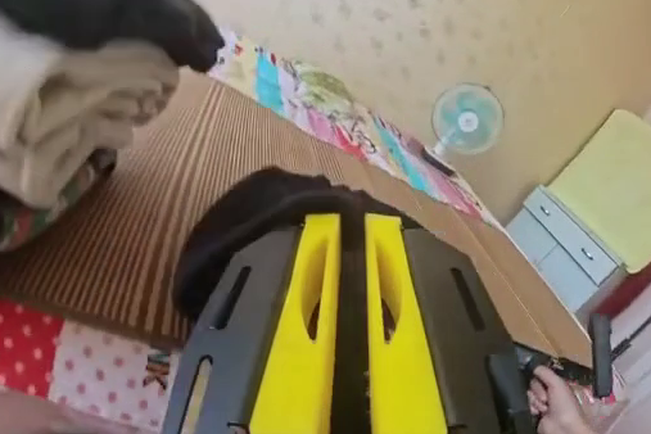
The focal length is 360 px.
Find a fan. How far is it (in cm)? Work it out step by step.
Pixel: (466, 118)
Endpoints: (466, 154), (469, 83)
Size in the image = sqrt((469 - 466)^2 + (154 - 83)^2) = 71 px
Physical size: about 38.1 cm
Depth = focal length * physical size / size in the image = 360 * 38.1 / 71 = 193.2 cm
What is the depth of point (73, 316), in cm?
24.5
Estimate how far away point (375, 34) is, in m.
1.768
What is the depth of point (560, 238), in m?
2.345
